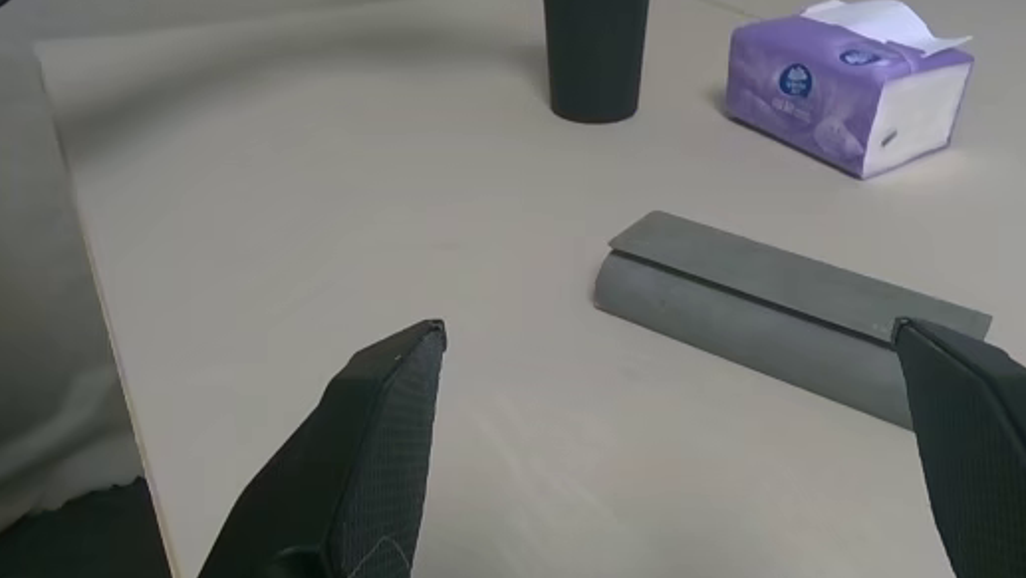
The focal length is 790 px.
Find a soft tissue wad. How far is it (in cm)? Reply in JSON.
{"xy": [852, 82], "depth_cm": 45.6}
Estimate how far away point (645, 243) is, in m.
0.350
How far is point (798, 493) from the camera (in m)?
0.275
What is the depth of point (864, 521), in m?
0.266
